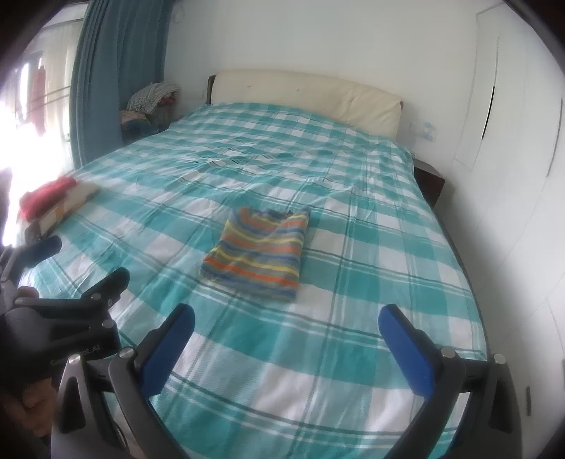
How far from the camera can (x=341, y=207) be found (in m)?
0.617

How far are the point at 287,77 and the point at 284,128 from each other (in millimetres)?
537

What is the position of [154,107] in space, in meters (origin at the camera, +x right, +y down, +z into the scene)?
(-1.298, -1.339, 1.550)

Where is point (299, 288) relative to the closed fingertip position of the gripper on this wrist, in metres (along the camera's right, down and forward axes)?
(0.025, 0.049, 0.265)

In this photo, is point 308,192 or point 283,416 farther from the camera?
point 308,192

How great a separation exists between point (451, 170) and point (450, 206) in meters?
0.351

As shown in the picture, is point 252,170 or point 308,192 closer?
point 308,192

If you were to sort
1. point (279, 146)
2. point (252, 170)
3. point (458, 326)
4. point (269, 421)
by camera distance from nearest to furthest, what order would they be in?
point (269, 421)
point (458, 326)
point (252, 170)
point (279, 146)

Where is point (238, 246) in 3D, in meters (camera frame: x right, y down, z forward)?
(-0.098, 0.009, 0.442)

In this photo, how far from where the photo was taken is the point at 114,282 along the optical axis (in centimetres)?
11.4

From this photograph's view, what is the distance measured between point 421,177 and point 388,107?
0.584 metres

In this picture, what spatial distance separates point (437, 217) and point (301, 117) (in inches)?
58.84

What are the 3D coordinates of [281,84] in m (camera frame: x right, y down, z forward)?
(-0.030, -1.236, 1.381)

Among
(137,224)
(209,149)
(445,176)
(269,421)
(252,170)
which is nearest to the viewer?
(269,421)

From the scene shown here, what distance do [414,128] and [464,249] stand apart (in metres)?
1.074

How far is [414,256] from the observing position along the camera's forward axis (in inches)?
18.76

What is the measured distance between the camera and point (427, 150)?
4.913ft

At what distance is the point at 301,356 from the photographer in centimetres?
29.2

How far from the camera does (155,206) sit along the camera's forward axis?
1.766 ft

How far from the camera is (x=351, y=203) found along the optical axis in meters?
0.655

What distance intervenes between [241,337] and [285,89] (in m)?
1.720

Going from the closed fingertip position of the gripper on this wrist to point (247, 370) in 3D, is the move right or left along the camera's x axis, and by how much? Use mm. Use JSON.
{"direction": "left", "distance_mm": 55}

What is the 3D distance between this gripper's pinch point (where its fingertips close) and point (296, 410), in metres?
0.211

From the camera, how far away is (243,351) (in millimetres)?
287

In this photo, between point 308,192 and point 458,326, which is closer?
point 458,326

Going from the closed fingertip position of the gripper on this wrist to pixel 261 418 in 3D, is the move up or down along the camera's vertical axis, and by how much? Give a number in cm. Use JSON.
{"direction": "down", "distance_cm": 19.5}

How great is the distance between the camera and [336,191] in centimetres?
70.2
